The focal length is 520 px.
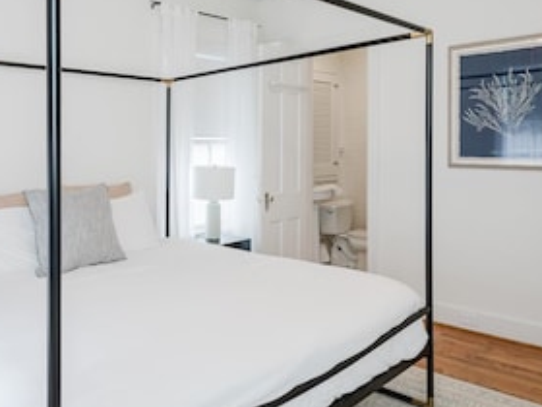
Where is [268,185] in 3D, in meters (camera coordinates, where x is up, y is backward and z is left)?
(0.17, -4.45, 0.05)

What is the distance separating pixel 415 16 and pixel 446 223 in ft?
5.12

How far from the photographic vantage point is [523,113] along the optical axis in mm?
3533

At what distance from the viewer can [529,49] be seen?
3.46m

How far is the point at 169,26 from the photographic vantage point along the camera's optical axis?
12.4 feet

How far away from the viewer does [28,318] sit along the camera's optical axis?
6.09ft

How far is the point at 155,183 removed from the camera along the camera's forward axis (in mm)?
3858

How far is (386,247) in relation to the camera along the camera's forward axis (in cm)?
422

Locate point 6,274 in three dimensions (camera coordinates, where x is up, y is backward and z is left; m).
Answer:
(-0.35, -2.48, 1.33)

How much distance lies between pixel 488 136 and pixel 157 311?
2703mm

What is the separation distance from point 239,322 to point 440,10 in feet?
9.66

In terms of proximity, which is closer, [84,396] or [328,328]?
[84,396]

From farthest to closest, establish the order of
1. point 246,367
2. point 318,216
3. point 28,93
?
point 318,216 > point 28,93 > point 246,367

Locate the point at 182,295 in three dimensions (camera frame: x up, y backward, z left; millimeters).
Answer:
(-390, -2231, 394)

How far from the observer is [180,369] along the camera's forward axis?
5.01 ft

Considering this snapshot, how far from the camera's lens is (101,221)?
282 cm

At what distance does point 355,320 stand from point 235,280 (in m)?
0.66

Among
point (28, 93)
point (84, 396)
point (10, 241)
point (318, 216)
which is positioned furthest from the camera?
point (318, 216)

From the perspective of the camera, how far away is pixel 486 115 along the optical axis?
3.69 metres

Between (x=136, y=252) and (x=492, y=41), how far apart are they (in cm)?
275

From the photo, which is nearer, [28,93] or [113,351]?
[113,351]

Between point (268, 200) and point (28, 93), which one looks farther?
point (268, 200)

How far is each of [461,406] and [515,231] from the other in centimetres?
138
